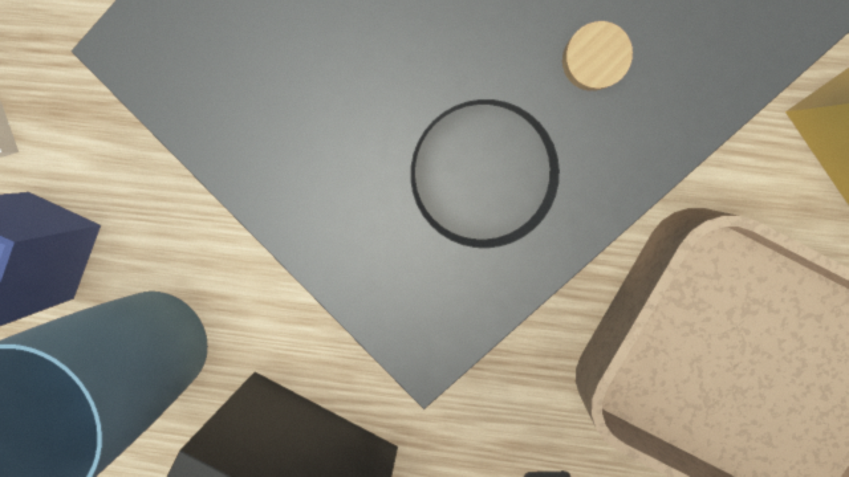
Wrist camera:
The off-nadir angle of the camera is 9°.
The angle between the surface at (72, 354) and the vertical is 0°.
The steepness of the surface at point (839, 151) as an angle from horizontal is 90°.
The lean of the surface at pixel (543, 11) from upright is 90°.
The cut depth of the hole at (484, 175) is 19 mm.
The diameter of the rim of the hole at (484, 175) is 41 mm.
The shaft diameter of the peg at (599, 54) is 16 mm.
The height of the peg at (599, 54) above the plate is 7 mm.
